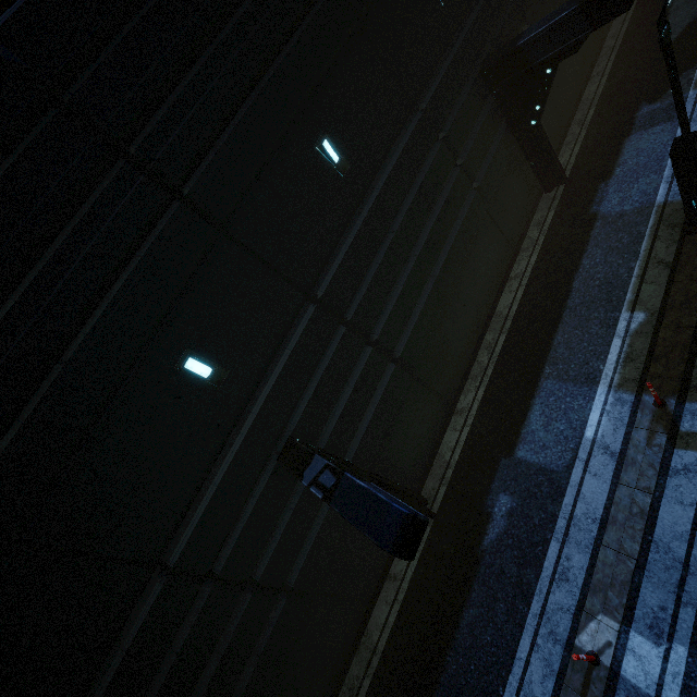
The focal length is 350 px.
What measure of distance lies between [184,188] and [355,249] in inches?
146

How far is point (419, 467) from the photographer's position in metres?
10.3

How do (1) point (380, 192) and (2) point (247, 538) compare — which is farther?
(1) point (380, 192)

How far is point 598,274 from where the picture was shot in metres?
9.73

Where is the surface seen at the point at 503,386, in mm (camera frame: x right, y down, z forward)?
(4488, 1087, 10078)

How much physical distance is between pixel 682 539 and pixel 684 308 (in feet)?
16.0

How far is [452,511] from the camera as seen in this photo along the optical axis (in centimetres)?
930

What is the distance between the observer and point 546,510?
780 cm

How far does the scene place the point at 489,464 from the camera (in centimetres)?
922

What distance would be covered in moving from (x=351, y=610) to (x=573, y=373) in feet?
27.8

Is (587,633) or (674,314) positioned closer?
(587,633)

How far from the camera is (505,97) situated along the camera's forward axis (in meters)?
10.4

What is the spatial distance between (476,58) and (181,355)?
1155 cm

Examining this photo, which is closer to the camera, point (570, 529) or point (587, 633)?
point (587, 633)

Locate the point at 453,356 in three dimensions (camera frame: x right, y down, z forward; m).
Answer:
(3.27, 0.25, 10.86)

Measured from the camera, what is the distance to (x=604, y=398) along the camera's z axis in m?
8.09

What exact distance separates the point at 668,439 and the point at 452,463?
479 cm

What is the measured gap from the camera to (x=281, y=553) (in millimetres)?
7672

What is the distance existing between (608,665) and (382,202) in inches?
397

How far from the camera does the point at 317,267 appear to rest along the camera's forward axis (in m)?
7.90

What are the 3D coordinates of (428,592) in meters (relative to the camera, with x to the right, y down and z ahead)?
(2.00, 6.09, 8.69)

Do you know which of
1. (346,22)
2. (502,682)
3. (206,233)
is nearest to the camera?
(206,233)

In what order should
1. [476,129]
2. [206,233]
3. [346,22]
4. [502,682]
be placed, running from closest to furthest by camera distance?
[206,233]
[502,682]
[346,22]
[476,129]
